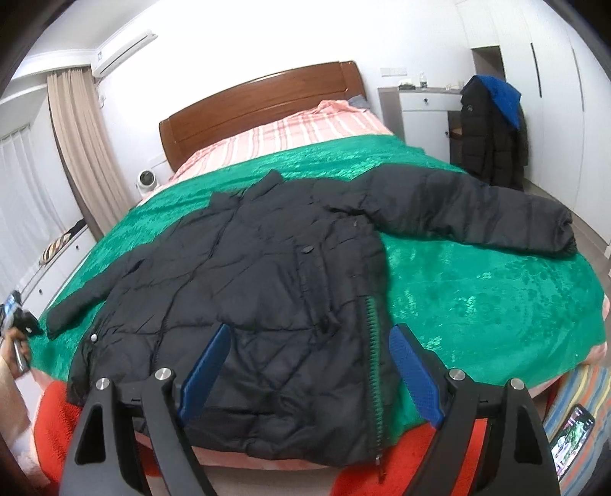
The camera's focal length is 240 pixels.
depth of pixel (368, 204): 34.8 cm.
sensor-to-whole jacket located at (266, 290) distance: 23.5 cm.
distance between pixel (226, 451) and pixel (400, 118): 199.7 cm.
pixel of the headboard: (260, 103)
